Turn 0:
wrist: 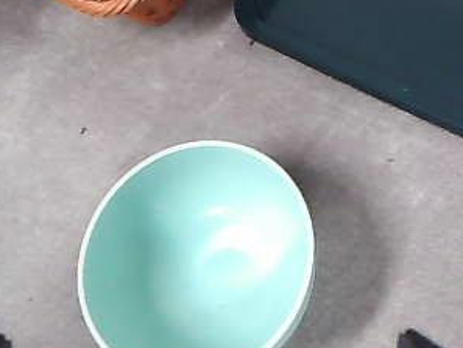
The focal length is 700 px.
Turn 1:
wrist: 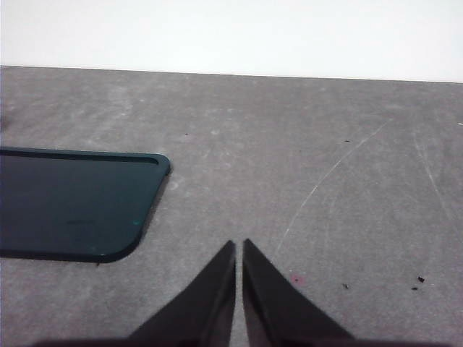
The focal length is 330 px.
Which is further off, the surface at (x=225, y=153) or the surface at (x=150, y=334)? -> The surface at (x=225, y=153)
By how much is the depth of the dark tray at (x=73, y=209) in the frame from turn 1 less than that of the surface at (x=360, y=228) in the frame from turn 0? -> 0.053 m
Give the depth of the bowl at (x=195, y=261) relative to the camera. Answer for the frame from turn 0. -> 0.386 m
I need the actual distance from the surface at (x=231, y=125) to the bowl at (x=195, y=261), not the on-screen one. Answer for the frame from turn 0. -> 0.085 m
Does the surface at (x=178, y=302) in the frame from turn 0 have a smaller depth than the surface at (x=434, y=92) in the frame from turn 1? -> Yes
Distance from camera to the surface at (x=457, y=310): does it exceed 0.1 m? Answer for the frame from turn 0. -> Yes
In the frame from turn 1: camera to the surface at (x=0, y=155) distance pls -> 0.391 m
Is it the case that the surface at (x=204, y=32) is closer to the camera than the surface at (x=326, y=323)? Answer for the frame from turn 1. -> No
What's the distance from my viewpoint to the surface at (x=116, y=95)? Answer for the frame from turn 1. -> 0.573 m
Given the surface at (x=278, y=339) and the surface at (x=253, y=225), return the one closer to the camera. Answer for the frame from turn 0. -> The surface at (x=278, y=339)
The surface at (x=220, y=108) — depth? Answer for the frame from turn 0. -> 0.423 m
